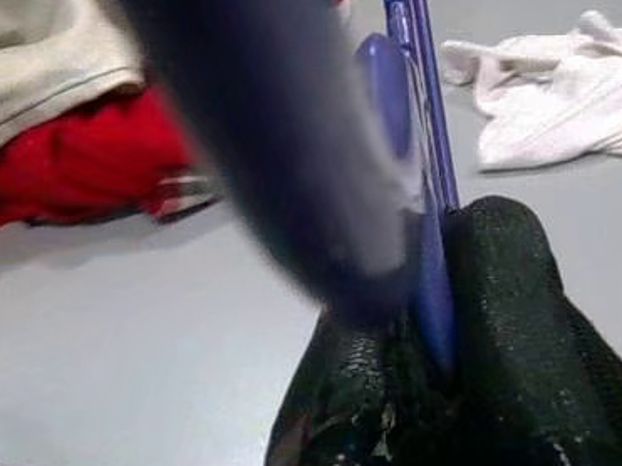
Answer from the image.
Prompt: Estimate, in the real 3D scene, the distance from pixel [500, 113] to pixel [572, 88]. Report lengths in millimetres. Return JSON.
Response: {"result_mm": 58}

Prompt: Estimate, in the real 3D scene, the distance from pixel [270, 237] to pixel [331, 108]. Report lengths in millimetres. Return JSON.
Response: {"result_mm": 14}

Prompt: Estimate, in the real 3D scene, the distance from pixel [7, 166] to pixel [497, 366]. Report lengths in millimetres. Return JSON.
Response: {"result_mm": 395}

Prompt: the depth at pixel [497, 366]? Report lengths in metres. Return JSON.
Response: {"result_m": 0.063}

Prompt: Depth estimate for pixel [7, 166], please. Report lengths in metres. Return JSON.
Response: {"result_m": 0.406}

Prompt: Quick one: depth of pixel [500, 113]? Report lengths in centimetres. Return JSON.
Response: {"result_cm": 44.7}

